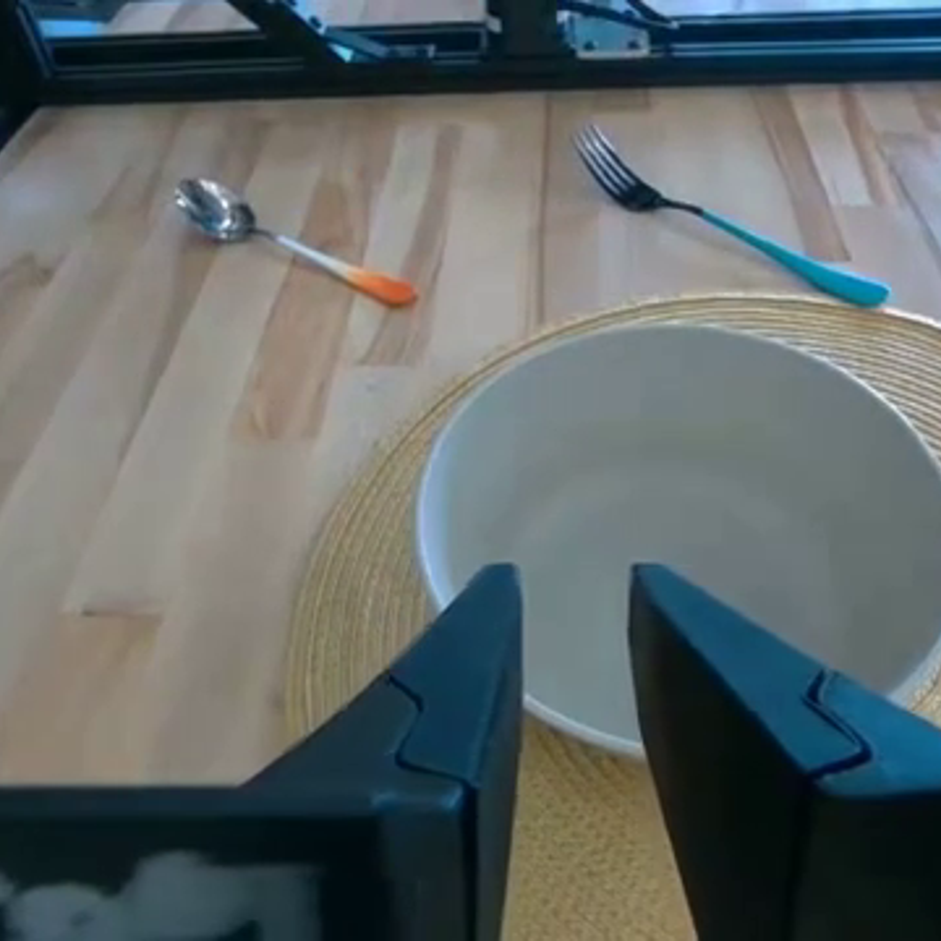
Sideways move to line up with the spoon, please.
Answer: Roughly 18 centimeters left for the spoon.
So is the teal-handled fork closer to the fingertips, or the white bowl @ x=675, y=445?
Answer: It would be the white bowl.
Along the line the hand is pointing, how far ahead of the fingertips does the spoon lie?
Answer: 41 centimeters in the pointing direction.
tell me up or down in the wrist image to point at the spoon
Answer: The answer is up.
